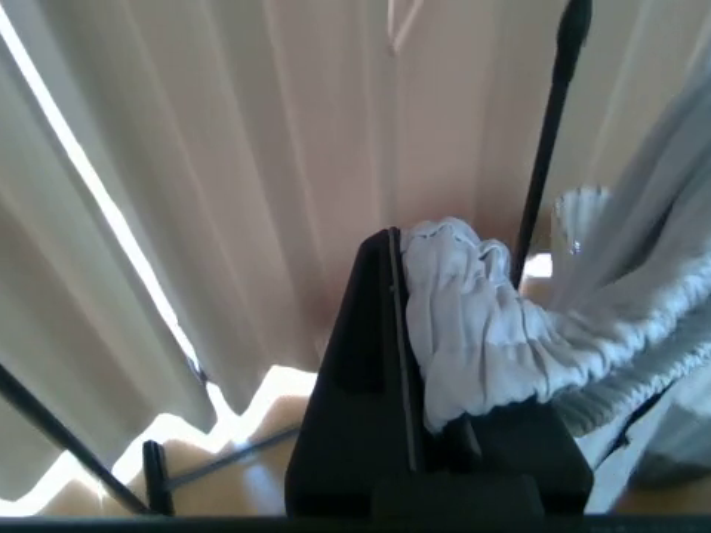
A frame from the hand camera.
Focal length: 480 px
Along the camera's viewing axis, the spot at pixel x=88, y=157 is 0.602 m out.
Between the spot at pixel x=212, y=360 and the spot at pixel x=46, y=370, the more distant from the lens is the spot at pixel x=212, y=360.
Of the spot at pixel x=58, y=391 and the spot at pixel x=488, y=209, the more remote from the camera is the spot at pixel x=488, y=209.
